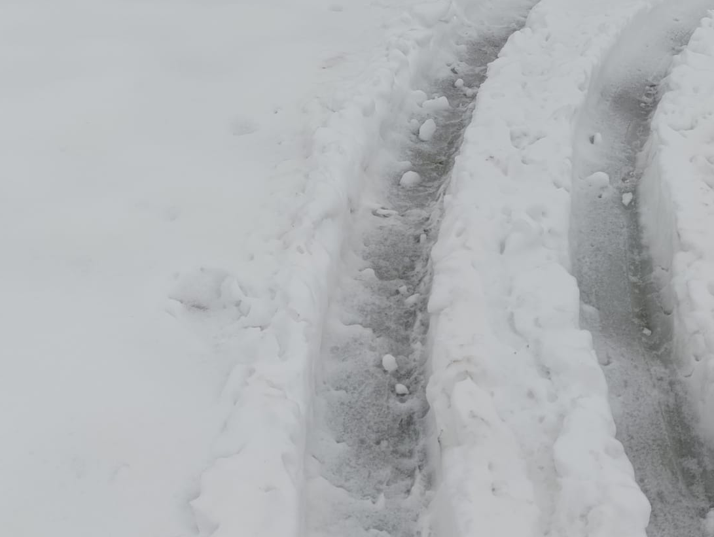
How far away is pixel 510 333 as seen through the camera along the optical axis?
91.8 inches

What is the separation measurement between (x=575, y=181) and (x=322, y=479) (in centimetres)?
172

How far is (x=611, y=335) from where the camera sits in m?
2.47

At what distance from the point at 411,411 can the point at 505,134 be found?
57.3 inches

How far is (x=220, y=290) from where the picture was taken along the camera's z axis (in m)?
2.43

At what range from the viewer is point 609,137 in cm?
344

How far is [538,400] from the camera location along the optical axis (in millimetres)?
2116

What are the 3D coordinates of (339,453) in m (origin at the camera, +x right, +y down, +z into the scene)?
(-0.04, 0.50, 2.13)

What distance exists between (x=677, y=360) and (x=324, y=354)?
3.61 feet

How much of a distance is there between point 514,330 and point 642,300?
1.91 feet

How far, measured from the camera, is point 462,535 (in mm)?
1788

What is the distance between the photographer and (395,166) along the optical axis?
321 centimetres

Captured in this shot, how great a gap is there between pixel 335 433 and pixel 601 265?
1.21 meters

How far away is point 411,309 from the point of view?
8.40 ft

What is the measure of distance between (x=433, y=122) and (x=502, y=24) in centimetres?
121

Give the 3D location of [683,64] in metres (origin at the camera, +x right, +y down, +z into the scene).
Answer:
(1.69, -1.05, 3.86)

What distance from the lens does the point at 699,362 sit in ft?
7.36

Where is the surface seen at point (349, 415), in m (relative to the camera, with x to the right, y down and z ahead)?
(-0.02, 0.42, 2.23)
